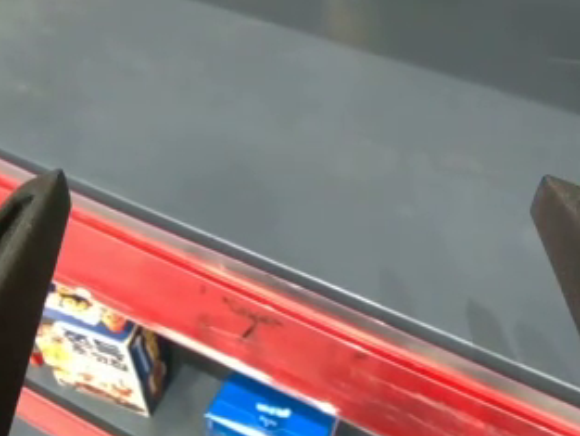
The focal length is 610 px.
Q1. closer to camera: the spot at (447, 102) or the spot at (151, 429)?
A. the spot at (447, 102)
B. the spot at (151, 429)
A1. A

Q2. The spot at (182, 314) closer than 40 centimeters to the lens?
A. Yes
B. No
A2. A

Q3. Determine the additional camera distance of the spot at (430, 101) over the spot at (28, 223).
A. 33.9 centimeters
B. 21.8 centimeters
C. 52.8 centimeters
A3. B

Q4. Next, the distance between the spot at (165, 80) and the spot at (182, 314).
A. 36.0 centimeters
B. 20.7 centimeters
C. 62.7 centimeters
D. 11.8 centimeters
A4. D

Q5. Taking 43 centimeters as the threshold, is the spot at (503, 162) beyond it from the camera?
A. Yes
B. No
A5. B

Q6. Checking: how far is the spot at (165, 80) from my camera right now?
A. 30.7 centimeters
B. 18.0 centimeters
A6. A

